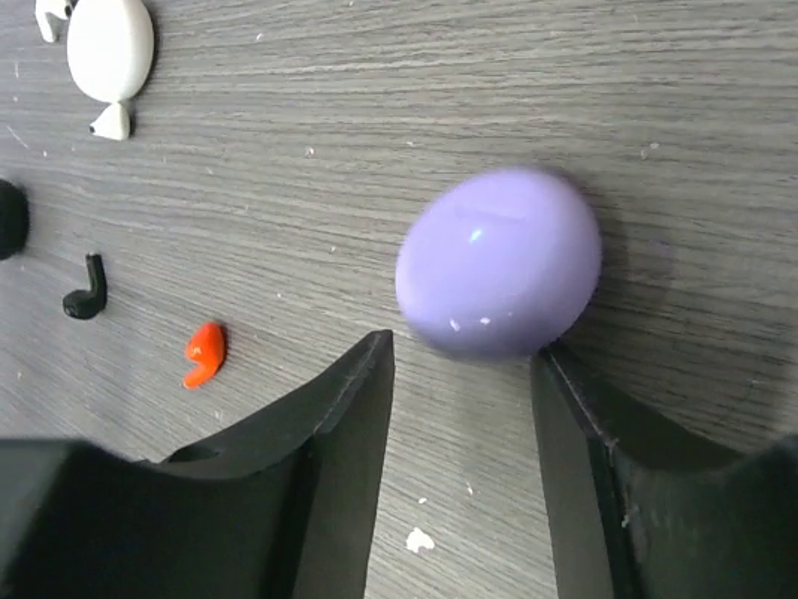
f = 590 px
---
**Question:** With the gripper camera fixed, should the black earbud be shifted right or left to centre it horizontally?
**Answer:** right

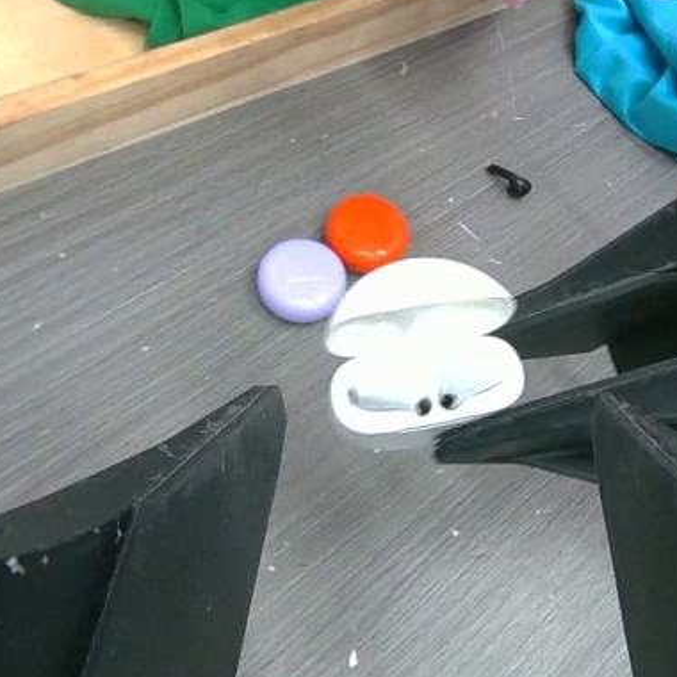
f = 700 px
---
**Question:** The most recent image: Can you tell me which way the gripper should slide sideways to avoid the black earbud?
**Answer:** left

